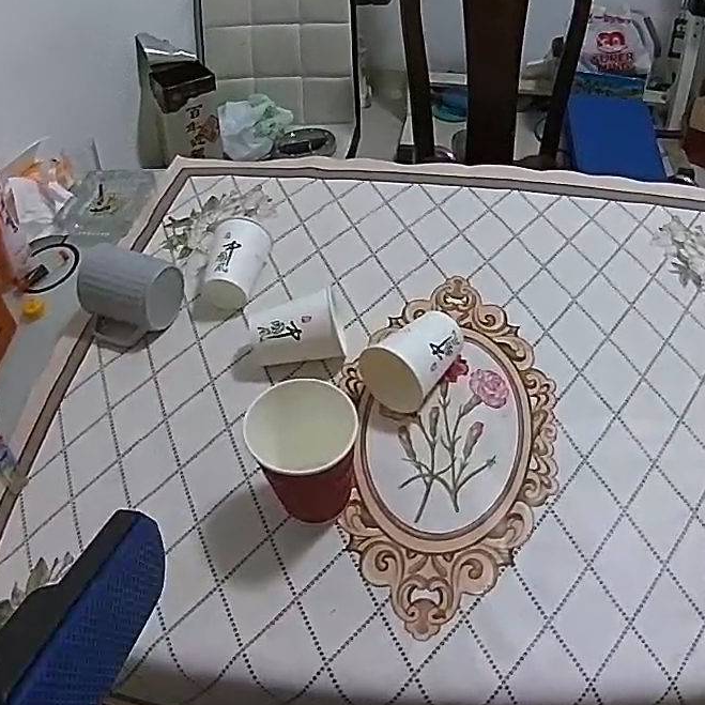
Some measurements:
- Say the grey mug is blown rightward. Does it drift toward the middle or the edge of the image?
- the middle
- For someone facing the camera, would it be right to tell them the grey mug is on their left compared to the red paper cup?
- no
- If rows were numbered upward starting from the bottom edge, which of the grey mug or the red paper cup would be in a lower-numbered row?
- the red paper cup
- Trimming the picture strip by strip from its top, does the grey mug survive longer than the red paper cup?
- no
